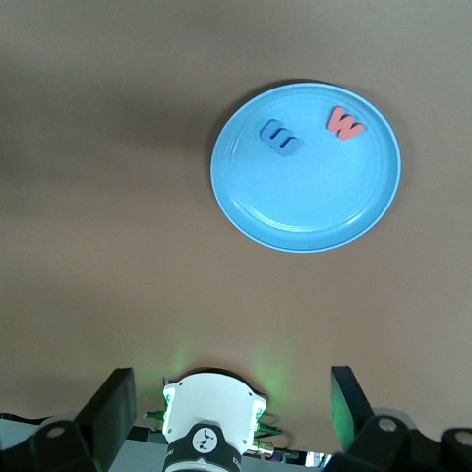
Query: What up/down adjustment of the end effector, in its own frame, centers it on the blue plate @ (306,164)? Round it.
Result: 11 centimetres up
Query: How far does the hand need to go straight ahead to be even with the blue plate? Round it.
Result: about 26 centimetres
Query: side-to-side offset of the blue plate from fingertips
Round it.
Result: 6 centimetres to the right
